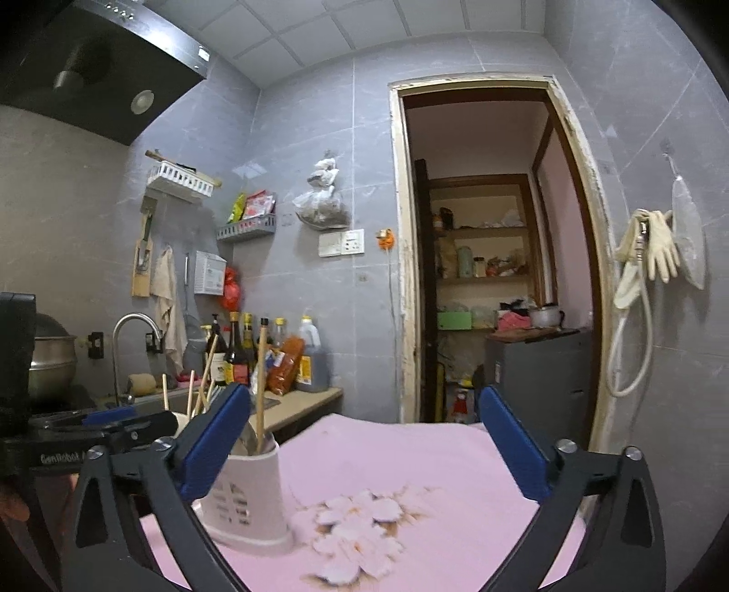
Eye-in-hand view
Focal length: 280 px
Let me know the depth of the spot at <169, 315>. Around 31.1 in.
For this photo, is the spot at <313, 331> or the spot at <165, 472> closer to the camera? The spot at <165, 472>.
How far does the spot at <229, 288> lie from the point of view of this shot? Around 41.0 in.
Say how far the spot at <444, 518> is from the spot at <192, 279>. Around 42.4 in.
